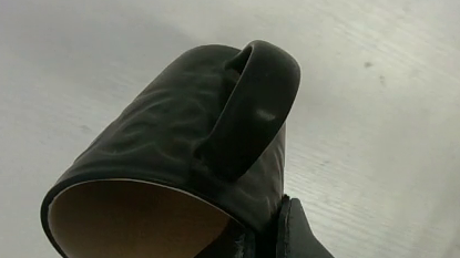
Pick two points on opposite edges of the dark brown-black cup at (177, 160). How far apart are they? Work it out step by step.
True size ≈ 5.5 cm
Endpoints: (89, 148), (283, 176)
Size in pixels = √((283 − 89)² + (176 − 148)²) = 196 px
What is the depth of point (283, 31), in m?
0.226
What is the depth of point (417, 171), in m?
0.255
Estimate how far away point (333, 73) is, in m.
0.235
